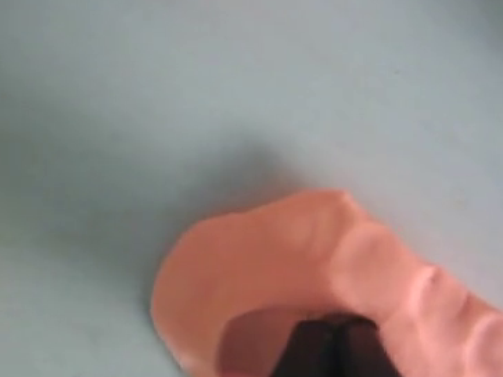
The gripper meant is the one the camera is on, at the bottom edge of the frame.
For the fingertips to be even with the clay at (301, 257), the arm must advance 1.4 centimeters.
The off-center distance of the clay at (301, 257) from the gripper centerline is 0.7 centimeters to the left.
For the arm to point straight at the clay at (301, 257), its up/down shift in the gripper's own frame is 1.6 centimeters up.
